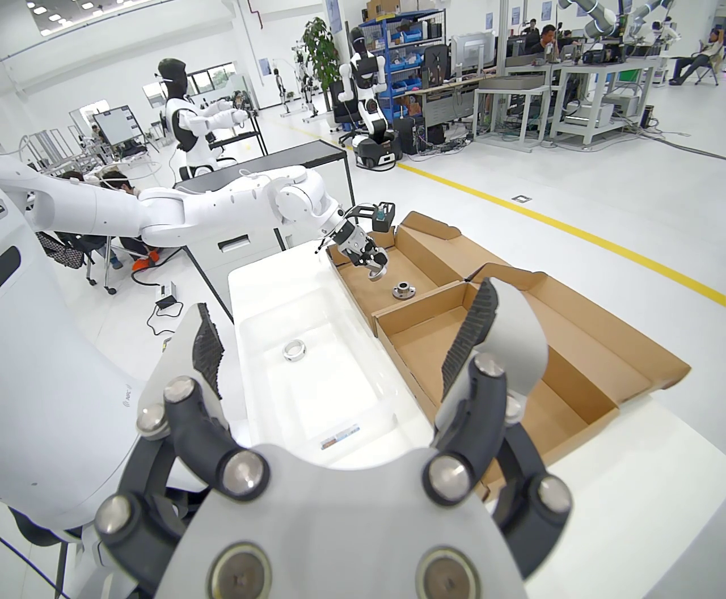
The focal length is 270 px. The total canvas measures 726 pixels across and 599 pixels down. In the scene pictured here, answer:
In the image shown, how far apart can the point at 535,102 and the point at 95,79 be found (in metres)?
7.46

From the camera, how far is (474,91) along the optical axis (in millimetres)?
3740

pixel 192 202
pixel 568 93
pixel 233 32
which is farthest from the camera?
pixel 233 32

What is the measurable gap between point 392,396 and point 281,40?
6.76 m

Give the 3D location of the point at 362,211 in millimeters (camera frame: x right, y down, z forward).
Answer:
(24, -162, 579)

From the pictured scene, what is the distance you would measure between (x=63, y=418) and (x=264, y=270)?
0.63 m

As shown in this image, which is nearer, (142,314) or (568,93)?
(142,314)

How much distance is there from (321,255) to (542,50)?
17.881ft

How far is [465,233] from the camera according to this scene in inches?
86.16

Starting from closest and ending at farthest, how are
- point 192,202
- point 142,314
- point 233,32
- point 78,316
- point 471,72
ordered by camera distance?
point 192,202 → point 142,314 → point 78,316 → point 471,72 → point 233,32

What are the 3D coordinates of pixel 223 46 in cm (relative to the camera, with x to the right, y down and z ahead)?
(-240.5, -460.4, 494.3)

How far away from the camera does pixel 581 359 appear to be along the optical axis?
1.608ft

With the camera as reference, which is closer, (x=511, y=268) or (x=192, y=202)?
(x=192, y=202)

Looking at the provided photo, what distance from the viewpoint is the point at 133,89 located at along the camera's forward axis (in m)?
4.87

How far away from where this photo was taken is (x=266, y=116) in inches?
222.07

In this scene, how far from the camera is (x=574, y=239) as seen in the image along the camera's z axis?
1869 mm

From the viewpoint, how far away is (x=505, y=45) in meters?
3.61

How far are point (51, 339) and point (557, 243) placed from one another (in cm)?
245.4

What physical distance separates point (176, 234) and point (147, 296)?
2106 mm

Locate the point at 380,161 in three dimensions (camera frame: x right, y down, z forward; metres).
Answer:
(0.401, -1.711, 3.644)

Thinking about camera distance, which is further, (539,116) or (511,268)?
(539,116)

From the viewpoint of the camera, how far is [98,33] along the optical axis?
429.8cm

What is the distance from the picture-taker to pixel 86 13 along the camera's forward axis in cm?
401.7
